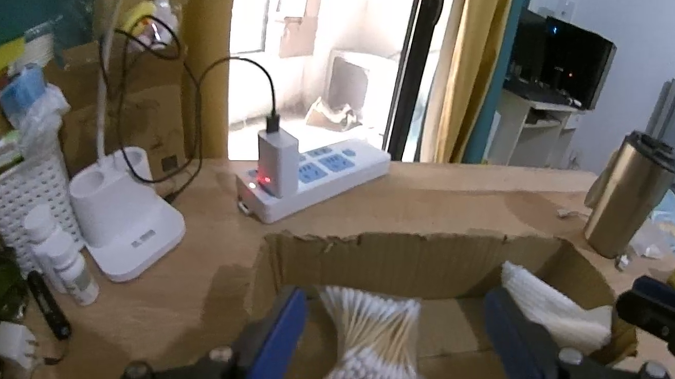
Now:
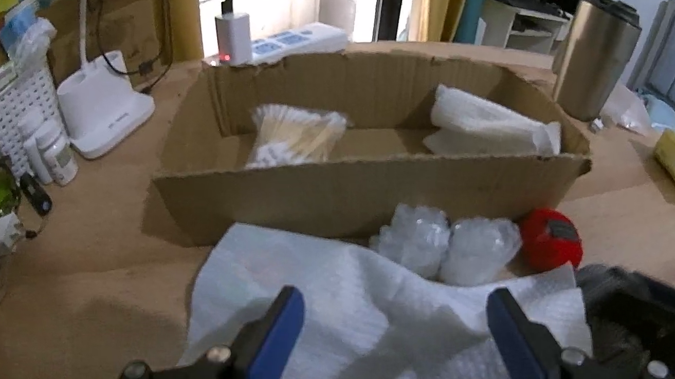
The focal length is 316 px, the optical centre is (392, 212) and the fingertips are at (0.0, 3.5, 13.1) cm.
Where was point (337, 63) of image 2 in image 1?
[413, 243]
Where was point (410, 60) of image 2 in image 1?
[484, 240]
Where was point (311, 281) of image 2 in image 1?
out of view
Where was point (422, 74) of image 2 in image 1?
[493, 252]
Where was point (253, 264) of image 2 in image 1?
out of view
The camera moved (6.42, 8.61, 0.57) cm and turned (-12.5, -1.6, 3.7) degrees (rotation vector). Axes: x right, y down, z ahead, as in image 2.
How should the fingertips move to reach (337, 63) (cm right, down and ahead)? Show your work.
Same point in image 1: (413, 243)
Lens distortion: too large to triangulate
Estimated depth ≈ 21.8 cm
Right of the camera ≈ -4.2 cm
Down from the camera ≈ -11.4 cm
Offset = (right, down, depth) - fingertips = (-4.2, -11.4, 21.8) - (0.0, 3.5, 13.1) = (-4.2, -14.9, 8.7) cm
Between the fingers? no
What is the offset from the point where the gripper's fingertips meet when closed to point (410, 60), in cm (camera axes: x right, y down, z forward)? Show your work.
Same point in image 1: (484, 240)
Lens distortion: too large to triangulate
Estimated depth ≈ 23.0 cm
Right of the camera ≈ 1.4 cm
Down from the camera ≈ -12.1 cm
Offset = (right, down, depth) - fingertips = (1.4, -12.1, 23.0) - (0.0, 3.5, 13.1) = (1.4, -15.6, 9.9) cm
Between the fingers? no
